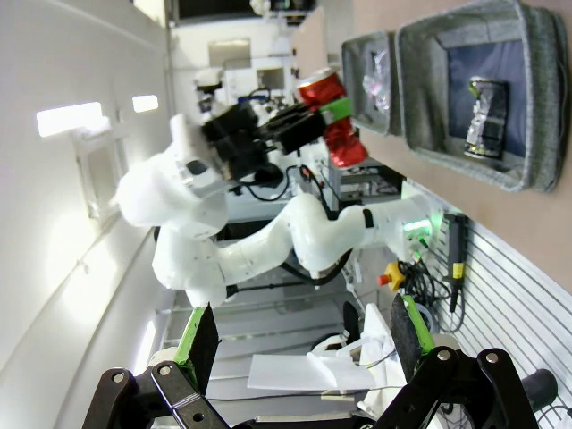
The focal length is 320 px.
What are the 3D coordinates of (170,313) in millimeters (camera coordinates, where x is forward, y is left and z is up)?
(3740, 1402, -1115)

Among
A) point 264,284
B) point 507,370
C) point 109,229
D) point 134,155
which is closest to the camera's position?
point 507,370

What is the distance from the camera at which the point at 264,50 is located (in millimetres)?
4928

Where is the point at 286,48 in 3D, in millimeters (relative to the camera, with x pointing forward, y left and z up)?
(4945, -24, 2887)

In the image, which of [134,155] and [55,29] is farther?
[134,155]

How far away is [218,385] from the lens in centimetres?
300.9

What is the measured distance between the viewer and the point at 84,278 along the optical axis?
2176mm

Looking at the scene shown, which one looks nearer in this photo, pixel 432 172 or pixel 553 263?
pixel 553 263

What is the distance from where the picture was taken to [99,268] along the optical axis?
242.6 cm

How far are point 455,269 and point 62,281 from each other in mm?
2288

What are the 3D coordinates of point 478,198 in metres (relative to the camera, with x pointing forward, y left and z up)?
(0.465, -0.312, 0.037)

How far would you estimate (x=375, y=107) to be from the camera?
0.82 m

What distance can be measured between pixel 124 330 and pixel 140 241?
3.571ft

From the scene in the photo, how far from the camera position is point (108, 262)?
2.59m

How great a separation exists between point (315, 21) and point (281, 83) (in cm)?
368.8

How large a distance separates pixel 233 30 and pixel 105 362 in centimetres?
503.4

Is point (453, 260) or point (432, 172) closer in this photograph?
point (432, 172)

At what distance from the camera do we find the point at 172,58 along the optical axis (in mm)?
4813

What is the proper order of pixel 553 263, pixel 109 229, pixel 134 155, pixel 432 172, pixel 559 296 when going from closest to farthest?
pixel 553 263, pixel 559 296, pixel 432 172, pixel 109 229, pixel 134 155

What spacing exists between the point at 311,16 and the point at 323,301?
3397 mm

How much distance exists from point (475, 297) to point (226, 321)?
3609 mm

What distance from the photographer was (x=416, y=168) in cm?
66.7

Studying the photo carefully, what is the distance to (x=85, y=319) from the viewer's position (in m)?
2.06
